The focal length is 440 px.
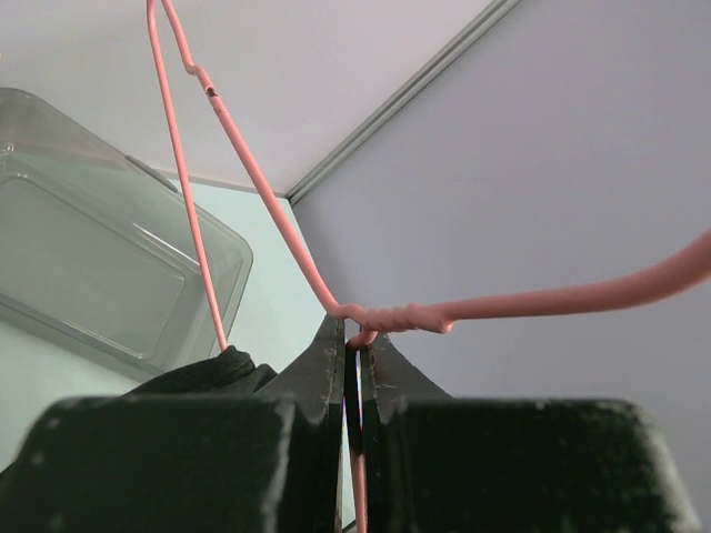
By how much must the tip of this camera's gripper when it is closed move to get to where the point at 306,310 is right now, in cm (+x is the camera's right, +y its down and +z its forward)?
(-11.6, 7.1, 81.0)

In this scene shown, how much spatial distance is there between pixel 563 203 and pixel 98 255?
0.784 meters

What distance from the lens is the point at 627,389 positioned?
72.7cm

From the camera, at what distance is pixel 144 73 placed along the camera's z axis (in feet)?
2.139

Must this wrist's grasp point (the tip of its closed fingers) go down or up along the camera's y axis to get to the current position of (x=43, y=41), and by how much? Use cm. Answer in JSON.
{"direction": "up", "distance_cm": 31.2}

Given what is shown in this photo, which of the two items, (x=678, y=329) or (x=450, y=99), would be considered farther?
(x=450, y=99)

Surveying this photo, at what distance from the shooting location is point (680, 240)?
68.1 cm

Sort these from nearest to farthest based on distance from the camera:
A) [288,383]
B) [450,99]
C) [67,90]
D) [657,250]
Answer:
[288,383], [67,90], [657,250], [450,99]

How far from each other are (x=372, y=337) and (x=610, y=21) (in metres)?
0.873

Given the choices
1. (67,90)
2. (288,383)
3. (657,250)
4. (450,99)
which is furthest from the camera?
(450,99)

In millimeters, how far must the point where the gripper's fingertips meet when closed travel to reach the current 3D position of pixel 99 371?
561

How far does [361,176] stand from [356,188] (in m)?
0.032

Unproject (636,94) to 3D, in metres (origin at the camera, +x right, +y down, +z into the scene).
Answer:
(0.460, -0.291, 0.714)

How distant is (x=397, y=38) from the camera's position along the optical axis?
806mm

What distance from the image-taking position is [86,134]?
0.656 m

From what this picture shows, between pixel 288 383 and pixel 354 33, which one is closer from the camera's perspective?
pixel 288 383

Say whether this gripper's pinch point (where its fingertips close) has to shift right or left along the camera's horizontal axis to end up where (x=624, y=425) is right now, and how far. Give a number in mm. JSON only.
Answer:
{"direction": "right", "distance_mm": 23}

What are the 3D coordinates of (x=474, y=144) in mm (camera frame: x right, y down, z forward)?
(233, -252, 874)

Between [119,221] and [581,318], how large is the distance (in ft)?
2.667

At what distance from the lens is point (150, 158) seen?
819mm

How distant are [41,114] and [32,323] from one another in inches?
12.22

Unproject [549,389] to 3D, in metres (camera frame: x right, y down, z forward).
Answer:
(0.351, 0.221, 0.798)

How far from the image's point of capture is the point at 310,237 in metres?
1.123

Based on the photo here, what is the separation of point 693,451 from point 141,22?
3.383ft

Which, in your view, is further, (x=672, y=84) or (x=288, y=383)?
(x=672, y=84)

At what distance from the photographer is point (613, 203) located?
0.734 meters

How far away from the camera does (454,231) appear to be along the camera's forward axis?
90.0 cm
